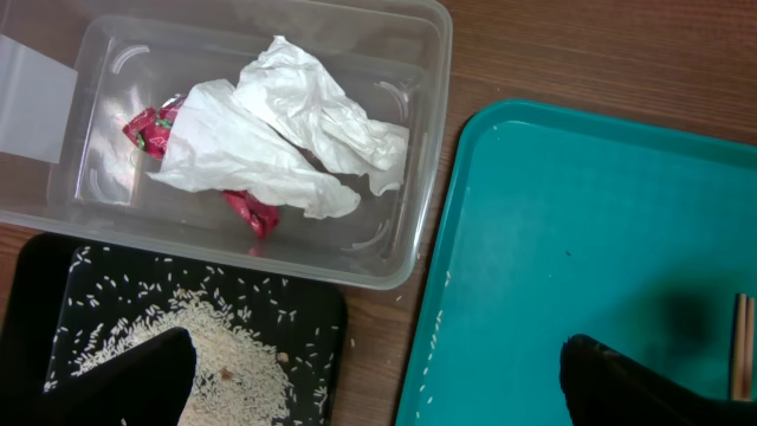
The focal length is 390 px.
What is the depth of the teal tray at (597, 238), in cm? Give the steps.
Physical size ≈ 25.2 cm
Opposite edges: (434, 257), (732, 317)
Size in pixels = √((732 - 434)² + (317 - 257)²) = 304 px
Depth = focal length · physical size / size in pixels = 390 · 25.2 / 304 = 32.3 cm
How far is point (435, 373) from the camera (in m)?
0.323
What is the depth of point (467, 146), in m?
0.331
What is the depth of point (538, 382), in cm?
31.9
